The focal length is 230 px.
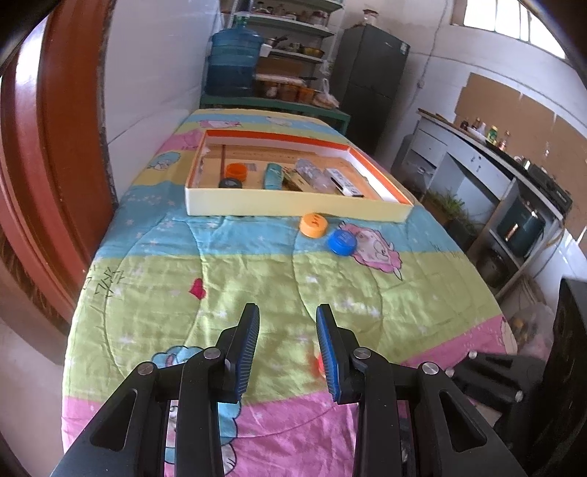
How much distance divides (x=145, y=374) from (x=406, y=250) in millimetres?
291

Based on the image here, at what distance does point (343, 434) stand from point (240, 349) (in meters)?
0.099

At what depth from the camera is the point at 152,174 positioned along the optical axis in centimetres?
27.1

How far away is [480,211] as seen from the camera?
1.094m

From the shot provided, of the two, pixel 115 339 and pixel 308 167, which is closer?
pixel 115 339

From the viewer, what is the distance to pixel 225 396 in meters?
0.067

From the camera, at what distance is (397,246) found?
0.265m

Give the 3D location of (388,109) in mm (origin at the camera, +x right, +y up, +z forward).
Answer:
(1052, 1505, 1897)

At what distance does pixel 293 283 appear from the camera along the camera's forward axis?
7.56 inches

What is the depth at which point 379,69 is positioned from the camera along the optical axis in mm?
1535

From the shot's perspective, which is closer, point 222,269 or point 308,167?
point 222,269

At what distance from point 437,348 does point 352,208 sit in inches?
7.40

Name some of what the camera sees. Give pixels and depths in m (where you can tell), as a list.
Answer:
- red cap [321,366]
- clear bottle [315,175]
- black cap [230,182]: 0.262 m
- white pack [345,182]: 0.331 m
- teal tube [273,175]: 0.291 m
- orange cap [312,224]: 0.238 m

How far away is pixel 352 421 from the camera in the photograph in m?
0.116

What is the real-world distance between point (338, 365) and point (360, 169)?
1.354 feet

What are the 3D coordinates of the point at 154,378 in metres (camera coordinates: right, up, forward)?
(-0.048, -0.045, 0.061)

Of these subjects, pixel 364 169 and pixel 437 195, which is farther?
pixel 437 195

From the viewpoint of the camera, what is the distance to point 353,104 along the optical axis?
181.5cm
